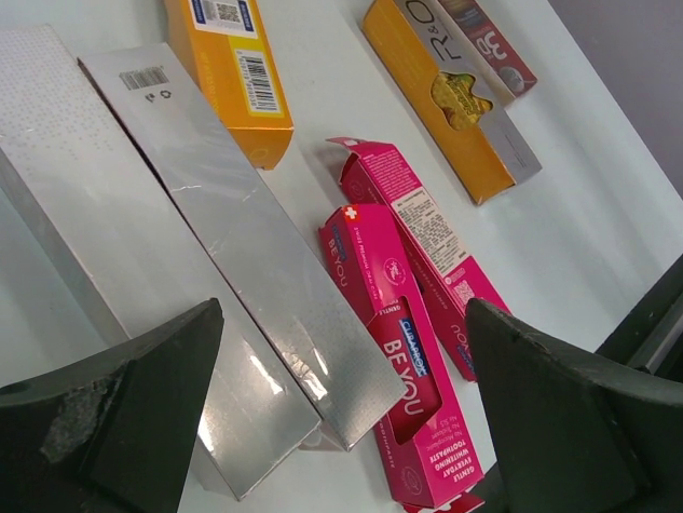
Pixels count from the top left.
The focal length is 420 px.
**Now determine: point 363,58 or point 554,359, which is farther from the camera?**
point 363,58

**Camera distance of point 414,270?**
26.4 cm

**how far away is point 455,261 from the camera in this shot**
26.0 cm

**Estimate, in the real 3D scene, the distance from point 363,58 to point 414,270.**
19.4 cm

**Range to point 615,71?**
61.6 cm

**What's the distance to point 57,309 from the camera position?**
18.4 cm

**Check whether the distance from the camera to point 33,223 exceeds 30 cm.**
no

